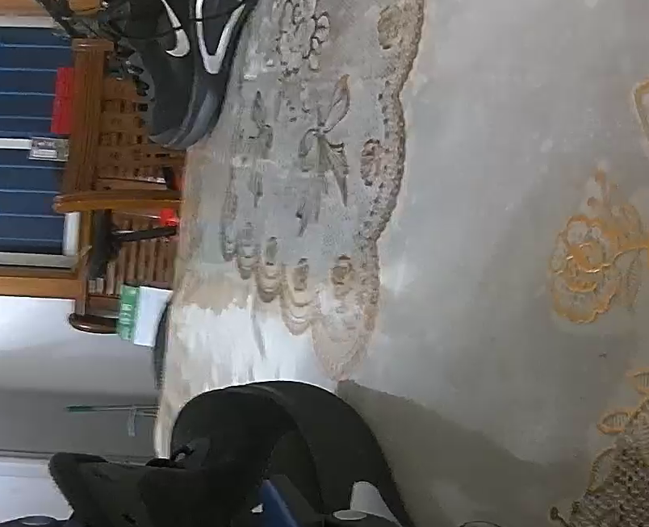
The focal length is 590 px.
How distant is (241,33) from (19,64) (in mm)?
2180

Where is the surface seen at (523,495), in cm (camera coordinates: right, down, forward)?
(5.6, 5.9, 14.8)

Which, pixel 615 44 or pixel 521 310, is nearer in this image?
pixel 615 44

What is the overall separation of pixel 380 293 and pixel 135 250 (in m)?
2.137

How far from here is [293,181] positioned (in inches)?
13.82

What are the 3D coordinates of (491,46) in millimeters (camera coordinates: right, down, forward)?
(56, -69, 180)

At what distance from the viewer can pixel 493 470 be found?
6.40 inches

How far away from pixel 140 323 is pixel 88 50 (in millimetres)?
982

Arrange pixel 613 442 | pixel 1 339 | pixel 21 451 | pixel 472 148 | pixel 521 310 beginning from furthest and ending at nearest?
pixel 1 339, pixel 21 451, pixel 472 148, pixel 521 310, pixel 613 442

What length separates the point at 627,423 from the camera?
0.120m

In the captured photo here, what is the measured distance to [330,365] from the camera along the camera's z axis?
280 mm

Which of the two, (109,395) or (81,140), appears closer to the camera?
(81,140)

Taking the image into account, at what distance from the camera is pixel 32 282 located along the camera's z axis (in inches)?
88.66

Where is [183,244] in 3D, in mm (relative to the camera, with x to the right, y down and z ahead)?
(-166, -24, 705)

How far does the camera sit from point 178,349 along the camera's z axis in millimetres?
686

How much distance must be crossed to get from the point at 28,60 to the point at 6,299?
103.0 centimetres

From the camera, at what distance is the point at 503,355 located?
16.7 centimetres

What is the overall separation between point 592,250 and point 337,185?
0.550 feet

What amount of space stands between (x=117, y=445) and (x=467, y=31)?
2096 millimetres

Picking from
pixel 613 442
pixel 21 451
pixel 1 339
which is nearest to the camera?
pixel 613 442

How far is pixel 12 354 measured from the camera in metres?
2.267

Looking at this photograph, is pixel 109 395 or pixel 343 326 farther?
pixel 109 395

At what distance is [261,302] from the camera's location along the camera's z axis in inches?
15.51
